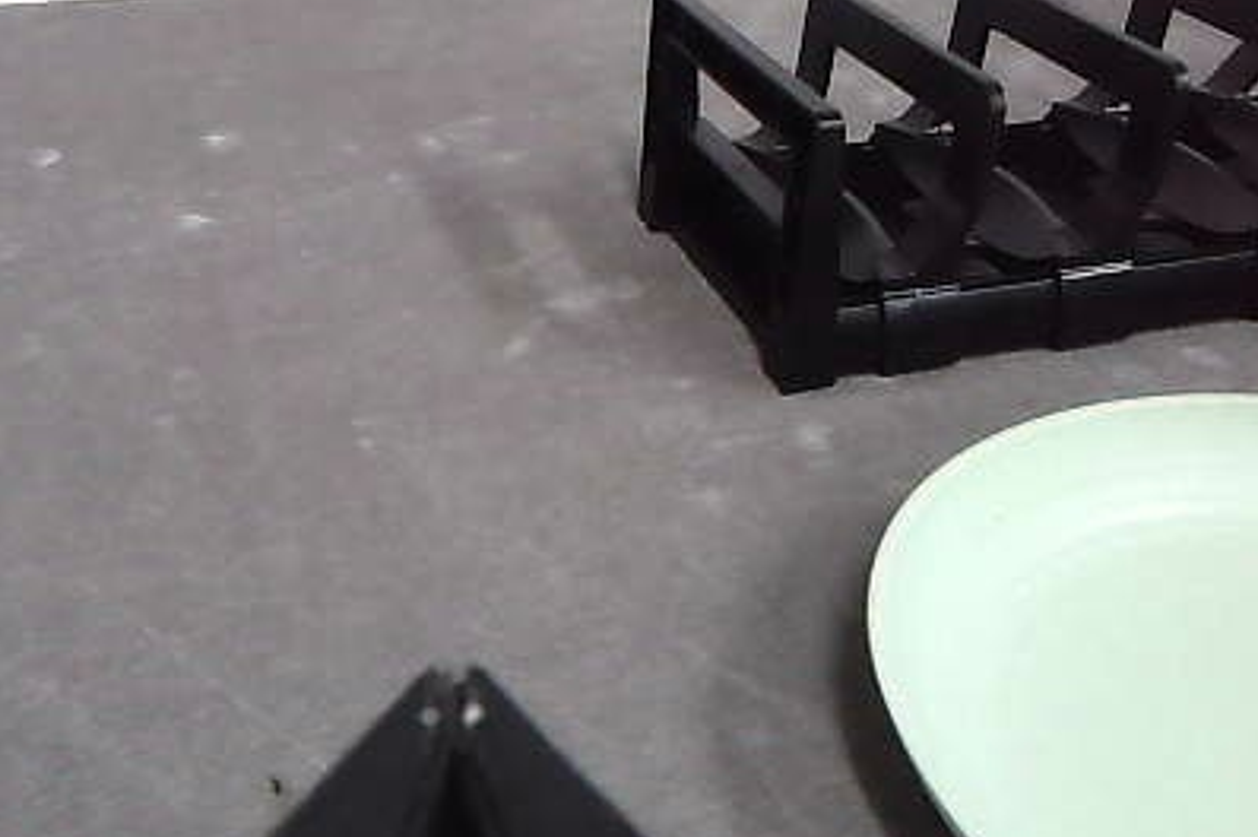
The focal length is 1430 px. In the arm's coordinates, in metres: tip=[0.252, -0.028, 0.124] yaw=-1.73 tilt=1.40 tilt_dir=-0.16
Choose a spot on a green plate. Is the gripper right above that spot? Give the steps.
Green plate: pixel (1205, 692)
Going straight down, the gripper lands: below the picture
Offset right in the picture ≈ 0.147 m
Offset up in the picture ≈ 0.116 m
Picture right, in the arm's axes = (cos(yaw), sin(yaw)) = (cos(-1.73), sin(-1.73)) = (-0.159, -0.987)
Picture up, in the arm's axes = (-sin(yaw), cos(yaw)) = (0.987, -0.159)
Move = offset right × picture right + offset up × picture up = 0.147 × (-0.159, -0.987) + 0.116 × (0.987, -0.159) = (0.091, -0.164) m
New position = tip + move = (0.252, -0.028) + (0.091, -0.164) = (0.343, -0.192) m
Distance to move = √(0.091² + (-0.164)²) = 0.188 m
Lined up (within 0.02 m)? 0.188 ≥ 0.02, so no
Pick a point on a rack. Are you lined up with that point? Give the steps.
Rack: pixel (1031, 141)
Going straight down, the gripper lands: below the picture
Offset right in the picture ≈ 0.195 m
Offset up in the picture ≈ 0.364 m
Picture right, in the arm's axes = (cos(yaw), sin(yaw)) = (cos(-1.73), sin(-1.73)) = (-0.159, -0.987)
Picture up, in the arm's axes = (-sin(yaw), cos(yaw)) = (0.987, -0.159)
Move = offset right × picture right + offset up × picture up = 0.195 × (-0.159, -0.987) + 0.364 × (0.987, -0.159) = (0.328, -0.250) m
New position = tip + move = (0.252, -0.028) + (0.328, -0.250) = (0.580, -0.278) m
Distance to move = √(0.328² + (-0.250)²) = 0.412 m
Lined up (within 0.02 m)? 0.412 ≥ 0.02, so no
